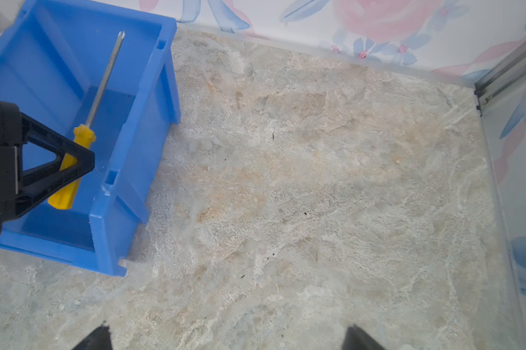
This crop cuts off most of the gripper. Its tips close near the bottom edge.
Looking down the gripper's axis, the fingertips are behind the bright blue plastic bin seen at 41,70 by 10 in.
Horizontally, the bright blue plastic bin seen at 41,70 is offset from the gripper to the left.
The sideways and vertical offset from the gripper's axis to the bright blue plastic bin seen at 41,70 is 8 in to the left and 3 in up.
